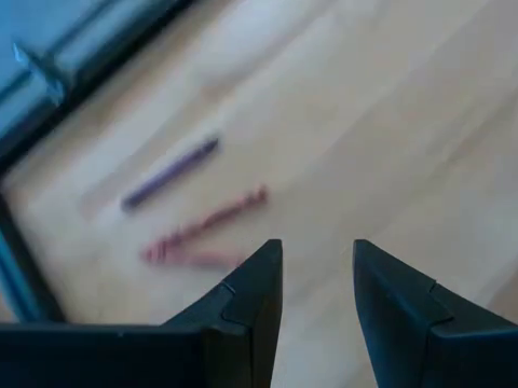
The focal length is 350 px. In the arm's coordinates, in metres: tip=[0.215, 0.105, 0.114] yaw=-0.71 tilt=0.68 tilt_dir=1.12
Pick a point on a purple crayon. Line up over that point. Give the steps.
Purple crayon: pixel (192, 160)
Going straight down, the gripper lands at: (345, 282)
Error right in the picture ~ -0.113 m
Error up in the picture ~ 0.095 m
Picture right, in the arm's axes = (cos(yaw), sin(yaw)) = (cos(-0.71), sin(-0.71)) = (0.758, -0.652)
Picture up, in the arm's axes = (-sin(yaw), cos(yaw)) = (0.652, 0.758)
Move = error right * picture right + error up * picture up = -0.113 * (0.758, -0.652) + 0.095 * (0.652, 0.758) = (-0.024, 0.146) m
Target = tip + move = (0.215, 0.105) + (-0.024, 0.146) = (0.191, 0.251) m
Distance to move = sqrt((-0.024)**2 + 0.146**2) = 0.148 m
Lined up to begin with (within 0.02 m)? 0.148 >= 0.02, so no
